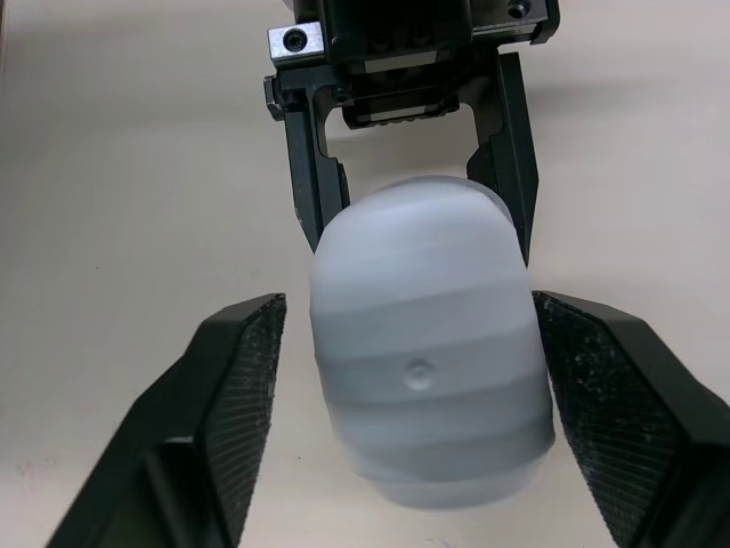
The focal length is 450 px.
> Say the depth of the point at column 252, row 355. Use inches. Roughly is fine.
3 in
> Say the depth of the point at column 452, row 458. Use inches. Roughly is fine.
3 in
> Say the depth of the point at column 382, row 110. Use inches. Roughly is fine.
6 in
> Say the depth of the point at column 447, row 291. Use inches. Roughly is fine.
3 in
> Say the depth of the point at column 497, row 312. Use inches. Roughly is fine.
3 in
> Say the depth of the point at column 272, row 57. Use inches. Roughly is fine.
5 in
